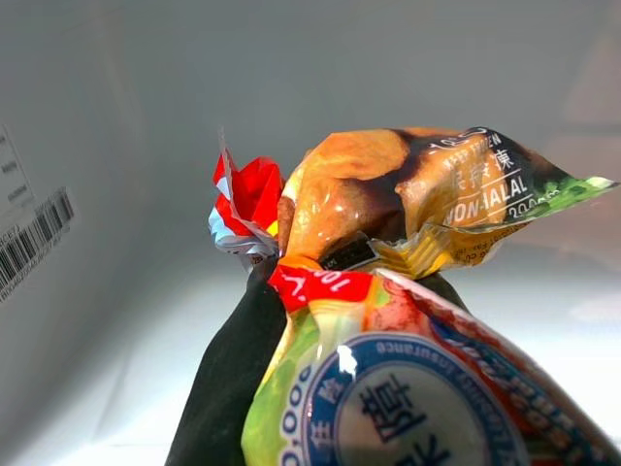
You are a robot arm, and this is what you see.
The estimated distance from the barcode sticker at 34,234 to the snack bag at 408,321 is 16.4 cm.
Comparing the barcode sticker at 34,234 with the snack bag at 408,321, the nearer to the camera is the snack bag.
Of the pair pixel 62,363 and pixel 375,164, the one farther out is pixel 62,363.
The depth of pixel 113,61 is 19.9 cm.
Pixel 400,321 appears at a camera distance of 6.0 cm.
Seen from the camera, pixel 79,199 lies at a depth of 18.7 cm.
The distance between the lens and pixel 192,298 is 19.3 cm.
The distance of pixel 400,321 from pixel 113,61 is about 20.4 cm.
